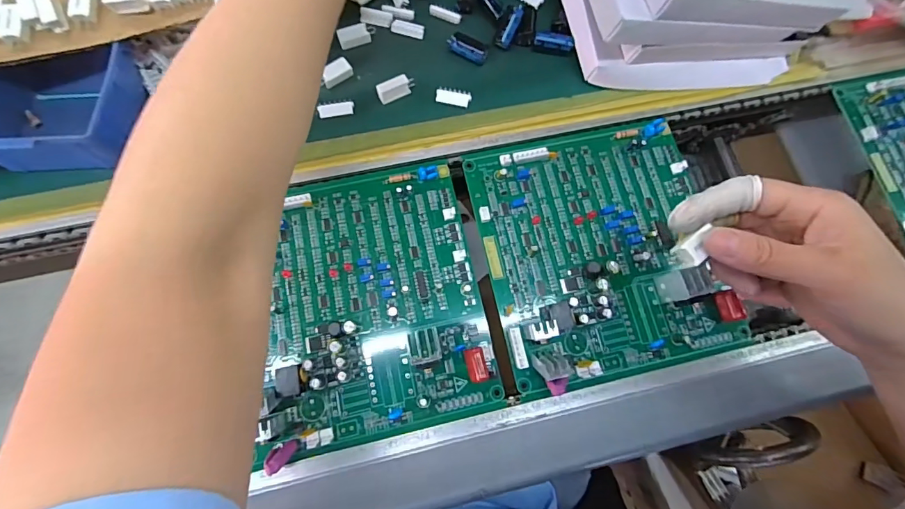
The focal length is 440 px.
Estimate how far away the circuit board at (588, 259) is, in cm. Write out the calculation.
Edge pixels: (577, 134), (638, 372)
Physical size ≈ 18.2 cm
Size in pixels = √((638 − 577)² + (372 − 134)²) = 246 px
Distance from the camera = focal length × physical size ÷ size in pixels = 440 × 18.2 ÷ 246 = 32.6 cm
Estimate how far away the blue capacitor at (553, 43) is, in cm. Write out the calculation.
Edge pixels: (533, 40), (574, 46)
Physical size ≈ 3.5 cm
Size in pixels = √((574 − 533)² + (46 − 40)²) = 41 px
Distance from the camera = focal length × physical size ÷ size in pixels = 440 × 3.5 ÷ 41 = 37.6 cm
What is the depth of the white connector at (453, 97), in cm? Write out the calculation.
Edge pixels: (435, 94), (471, 101)
Physical size ≈ 3.0 cm
Size in pixels = √((471 − 435)² + (101 − 94)²) = 37 px
Distance from the camera = focal length × physical size ÷ size in pixels = 440 × 3.0 ÷ 37 = 35.7 cm
